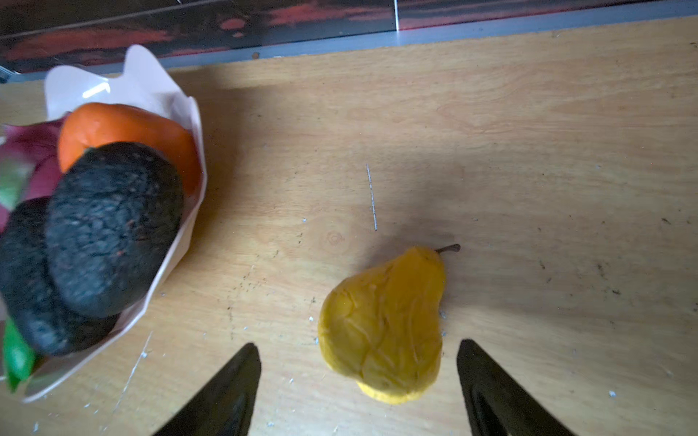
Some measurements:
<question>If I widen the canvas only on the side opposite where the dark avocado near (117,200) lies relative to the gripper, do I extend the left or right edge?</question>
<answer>right</answer>
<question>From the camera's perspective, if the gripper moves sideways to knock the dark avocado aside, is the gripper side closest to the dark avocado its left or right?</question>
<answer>left</answer>
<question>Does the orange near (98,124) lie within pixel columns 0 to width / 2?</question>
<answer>yes</answer>
